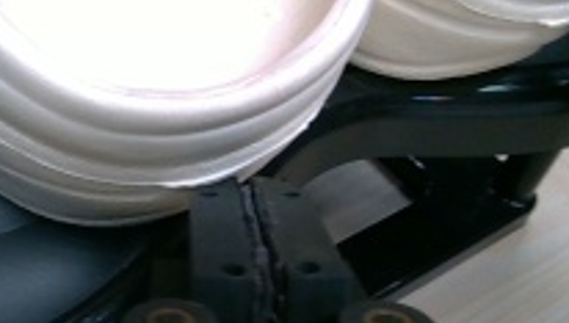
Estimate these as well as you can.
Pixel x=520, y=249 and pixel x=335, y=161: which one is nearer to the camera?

Pixel x=335, y=161 is closer to the camera.

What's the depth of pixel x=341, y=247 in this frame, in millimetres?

Somewhere near 242 millimetres.

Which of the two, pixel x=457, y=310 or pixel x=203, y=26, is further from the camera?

pixel x=457, y=310

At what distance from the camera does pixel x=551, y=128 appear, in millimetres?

171 millimetres or so.

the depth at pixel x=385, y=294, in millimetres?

Roughly 234 millimetres from the viewpoint.

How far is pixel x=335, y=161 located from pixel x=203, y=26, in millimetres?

Roughly 53 millimetres in a straight line.

